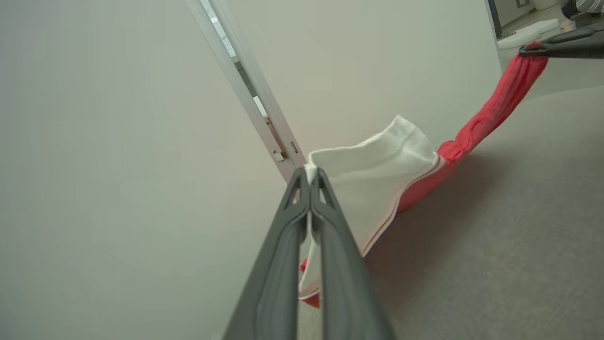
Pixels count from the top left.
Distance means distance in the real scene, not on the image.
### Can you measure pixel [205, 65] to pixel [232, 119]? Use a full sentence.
The segment joining pixel [205, 65] and pixel [232, 119] has a length of 136 mm.

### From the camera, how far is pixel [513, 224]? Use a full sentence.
Pixel [513, 224] has a depth from the camera of 253 mm.

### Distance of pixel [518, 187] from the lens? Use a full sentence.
The distance between the camera and pixel [518, 187] comes out to 297 mm.

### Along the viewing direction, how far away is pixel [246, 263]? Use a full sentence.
The z-distance from the camera to pixel [246, 263] is 613 mm.

